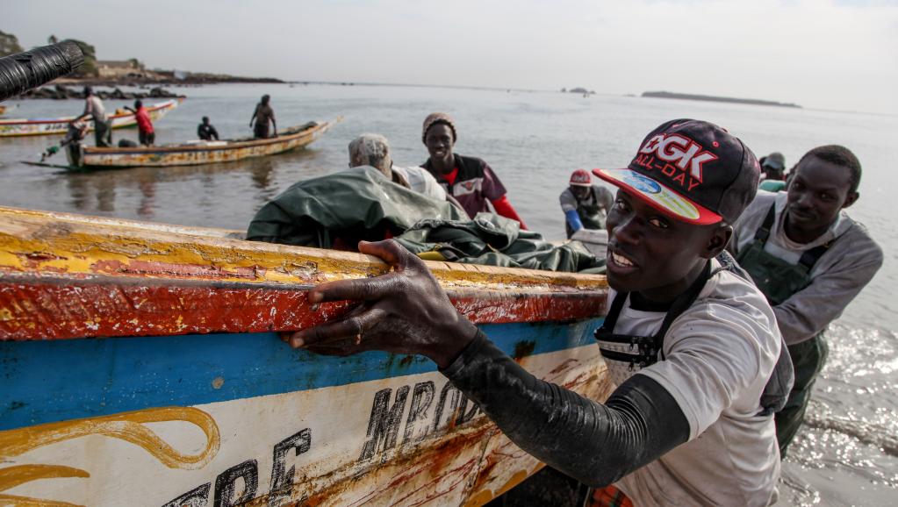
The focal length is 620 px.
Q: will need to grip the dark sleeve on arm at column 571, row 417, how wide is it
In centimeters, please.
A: 11.1
